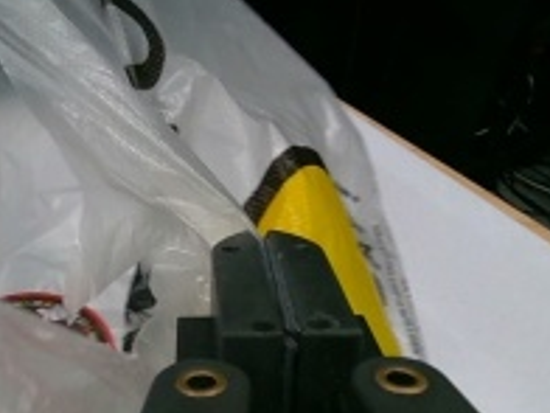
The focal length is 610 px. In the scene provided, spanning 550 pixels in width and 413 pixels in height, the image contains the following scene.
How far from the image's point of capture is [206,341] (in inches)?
3.51

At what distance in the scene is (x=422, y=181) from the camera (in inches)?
19.78

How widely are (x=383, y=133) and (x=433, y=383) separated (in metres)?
0.505

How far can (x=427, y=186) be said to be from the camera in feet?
1.636

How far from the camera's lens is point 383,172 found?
502 millimetres

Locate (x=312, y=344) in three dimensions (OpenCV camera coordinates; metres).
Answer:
(0.005, 0.018, 0.079)

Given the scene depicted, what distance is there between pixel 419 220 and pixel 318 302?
1.247 feet

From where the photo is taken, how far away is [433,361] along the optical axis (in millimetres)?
344

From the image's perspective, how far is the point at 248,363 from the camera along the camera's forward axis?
79mm

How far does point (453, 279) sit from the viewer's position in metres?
0.406

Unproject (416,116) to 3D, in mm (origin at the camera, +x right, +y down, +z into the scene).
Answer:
(372, -237, 1691)

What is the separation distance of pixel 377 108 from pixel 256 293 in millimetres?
1646

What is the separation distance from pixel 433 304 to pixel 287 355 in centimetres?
32.0

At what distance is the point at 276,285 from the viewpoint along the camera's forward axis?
0.096m

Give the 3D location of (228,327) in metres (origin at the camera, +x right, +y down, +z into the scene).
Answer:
(-0.006, 0.016, 0.080)

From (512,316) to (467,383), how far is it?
0.240 ft

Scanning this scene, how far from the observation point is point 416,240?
43.5 centimetres

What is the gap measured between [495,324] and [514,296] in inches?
1.39
